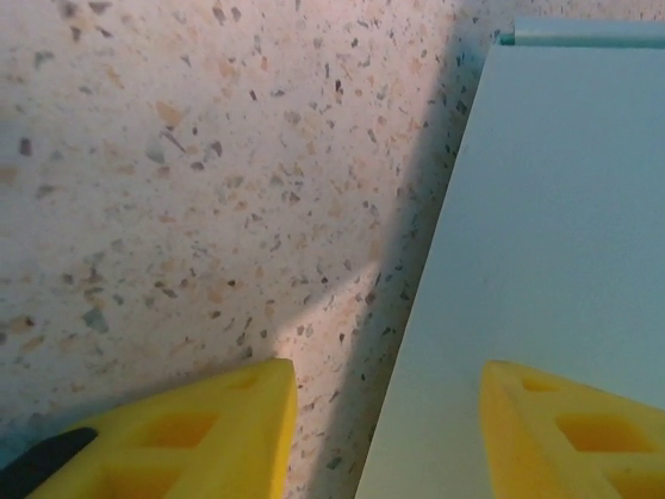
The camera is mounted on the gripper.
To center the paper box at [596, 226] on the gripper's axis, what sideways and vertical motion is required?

4.6 centimeters to the right, then 2.3 centimeters up.

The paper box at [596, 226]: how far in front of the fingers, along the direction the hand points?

About 2.4 centimeters.

